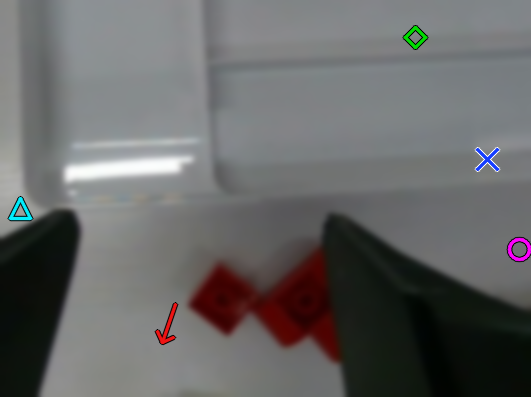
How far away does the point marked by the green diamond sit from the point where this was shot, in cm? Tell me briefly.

It's roughly 32.3 centimeters from the lens.

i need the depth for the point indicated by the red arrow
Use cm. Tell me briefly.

The point indicated by the red arrow sits about 31.6 centimeters away.

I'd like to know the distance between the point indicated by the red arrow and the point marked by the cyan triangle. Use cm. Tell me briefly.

approx 12.6 centimeters

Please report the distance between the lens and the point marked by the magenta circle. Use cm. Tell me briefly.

I'd say 34.3 centimeters.

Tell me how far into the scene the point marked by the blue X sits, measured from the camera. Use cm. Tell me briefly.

Depth: 33.4 centimeters.

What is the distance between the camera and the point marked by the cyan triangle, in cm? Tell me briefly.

The camera is 29.9 centimeters from the point marked by the cyan triangle.

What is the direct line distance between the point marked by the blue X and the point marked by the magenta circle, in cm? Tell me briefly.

About 6.4 centimeters apart.

